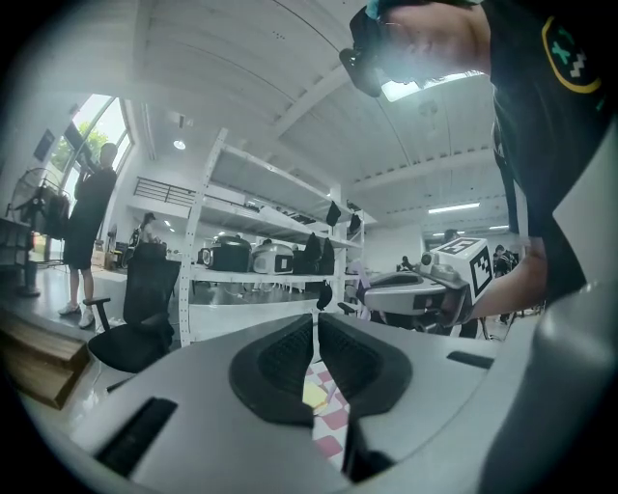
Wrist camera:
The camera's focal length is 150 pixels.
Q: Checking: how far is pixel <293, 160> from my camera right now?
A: About 6.5 feet from the camera.
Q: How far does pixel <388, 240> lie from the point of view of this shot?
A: 16.8 feet.
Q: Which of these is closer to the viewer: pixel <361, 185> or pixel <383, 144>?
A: Pixel <383, 144> sits closer.
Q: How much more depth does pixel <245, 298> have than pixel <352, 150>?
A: Pixel <245, 298> is 3.4 feet farther back.
